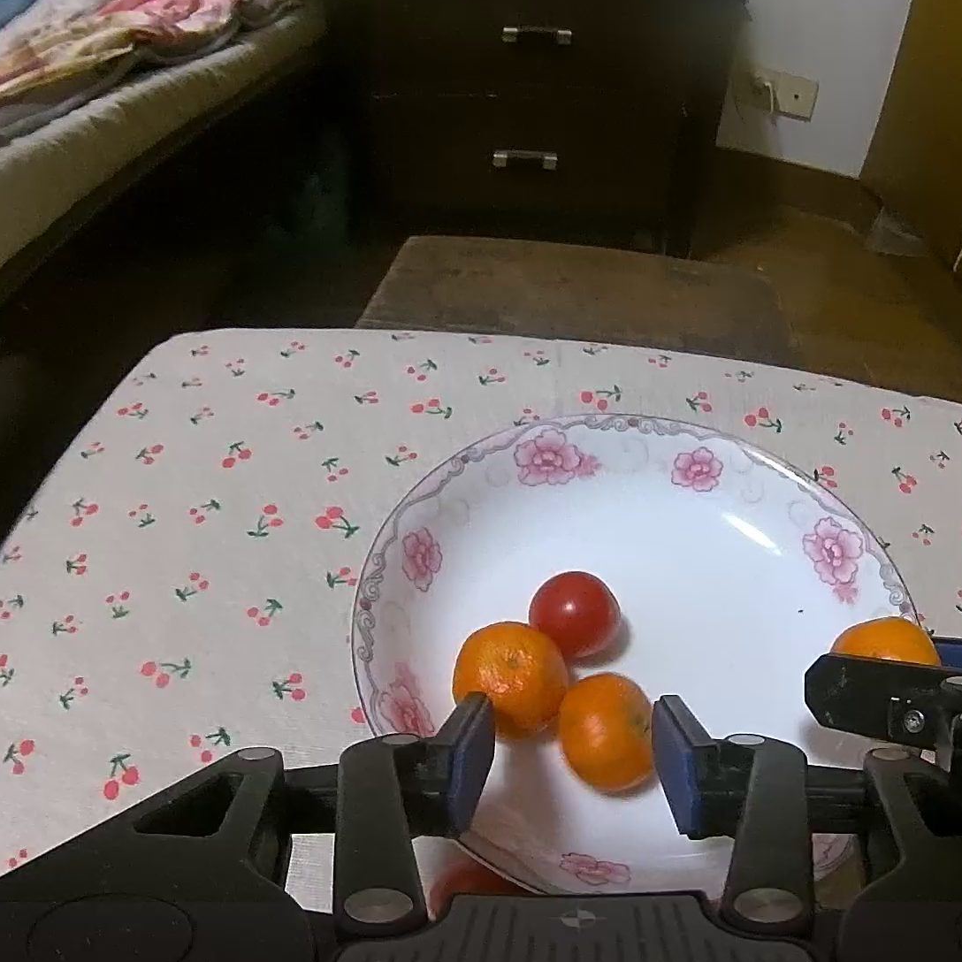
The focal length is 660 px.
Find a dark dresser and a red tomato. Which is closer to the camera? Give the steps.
Dark dresser: at (527, 103), depth ≈ 77.6 cm
Red tomato: at (576, 614), depth ≈ 20.4 cm
Compare the depths: 20.4 < 77.6
Answer: red tomato
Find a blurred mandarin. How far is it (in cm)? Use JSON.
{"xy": [608, 729], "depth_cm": 17.4}
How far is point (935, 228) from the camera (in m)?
0.968
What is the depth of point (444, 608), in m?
0.218
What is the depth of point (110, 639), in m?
0.200
